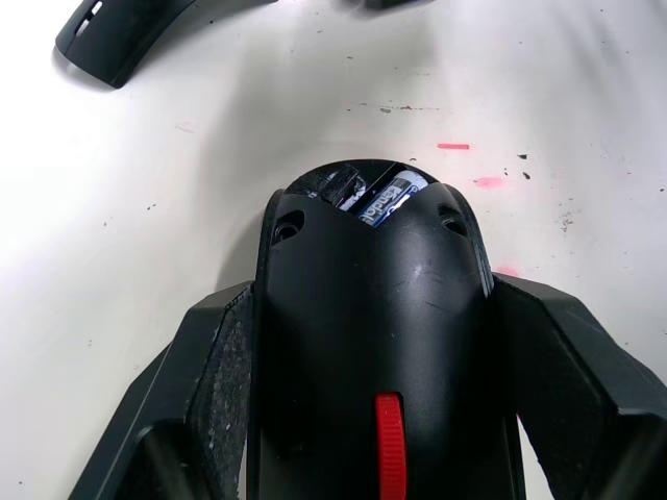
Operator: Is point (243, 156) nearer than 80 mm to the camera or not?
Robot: No
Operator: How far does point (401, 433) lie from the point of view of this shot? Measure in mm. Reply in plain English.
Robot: The distance between the lens and point (401, 433) is 71 mm.
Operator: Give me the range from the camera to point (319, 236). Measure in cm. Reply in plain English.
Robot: Relative to the camera, point (319, 236) sits at a depth of 9.7 cm.
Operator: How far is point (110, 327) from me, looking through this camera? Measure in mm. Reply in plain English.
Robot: Along the camera's viewing axis, point (110, 327) is 115 mm out.
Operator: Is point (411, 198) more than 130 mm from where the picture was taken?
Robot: No
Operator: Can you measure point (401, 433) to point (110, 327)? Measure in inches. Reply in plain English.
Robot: Point (401, 433) and point (110, 327) sit about 3.4 in from each other.
